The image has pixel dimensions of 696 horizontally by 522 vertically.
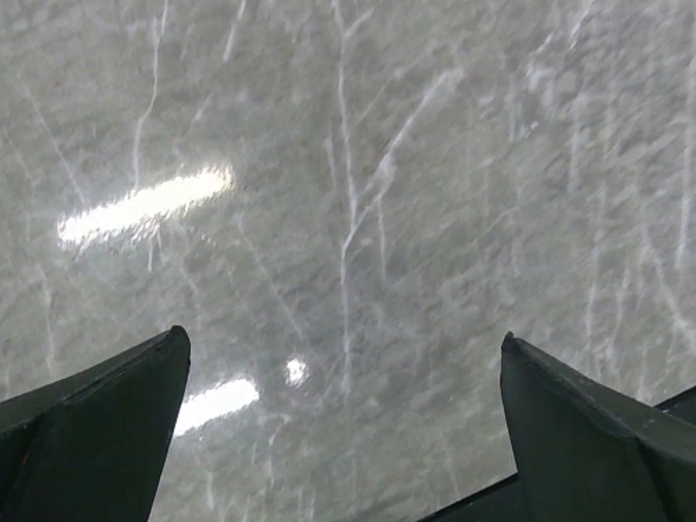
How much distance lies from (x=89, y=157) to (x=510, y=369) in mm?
318

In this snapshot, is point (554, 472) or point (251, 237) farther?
point (251, 237)

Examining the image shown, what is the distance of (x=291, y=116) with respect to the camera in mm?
381

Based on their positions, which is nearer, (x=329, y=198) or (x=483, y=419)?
(x=329, y=198)

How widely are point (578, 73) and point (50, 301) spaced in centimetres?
41.4

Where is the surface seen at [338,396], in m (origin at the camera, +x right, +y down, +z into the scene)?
(-0.006, 0.099, 0.396)

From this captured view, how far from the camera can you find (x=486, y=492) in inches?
16.56

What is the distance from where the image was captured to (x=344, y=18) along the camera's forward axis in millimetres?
384

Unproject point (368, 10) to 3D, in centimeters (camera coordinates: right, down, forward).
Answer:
(1.4, -17.5, 38.7)

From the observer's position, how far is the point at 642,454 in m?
0.07

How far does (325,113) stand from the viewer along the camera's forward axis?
385mm

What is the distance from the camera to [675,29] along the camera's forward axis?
432mm

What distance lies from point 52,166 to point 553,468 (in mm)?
355

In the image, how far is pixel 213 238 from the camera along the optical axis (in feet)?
1.23

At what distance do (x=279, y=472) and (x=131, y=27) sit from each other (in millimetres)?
319

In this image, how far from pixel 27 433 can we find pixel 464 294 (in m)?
0.35

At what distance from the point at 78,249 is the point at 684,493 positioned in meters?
0.37

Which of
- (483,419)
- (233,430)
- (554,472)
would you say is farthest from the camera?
(483,419)

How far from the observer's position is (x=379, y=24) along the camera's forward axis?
1.275 ft

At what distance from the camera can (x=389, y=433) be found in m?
0.40

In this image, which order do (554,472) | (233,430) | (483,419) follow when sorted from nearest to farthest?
(554,472) < (233,430) < (483,419)

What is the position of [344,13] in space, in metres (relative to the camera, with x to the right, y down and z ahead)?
(-0.002, -0.172, 0.384)

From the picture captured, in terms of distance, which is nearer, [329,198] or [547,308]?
[329,198]
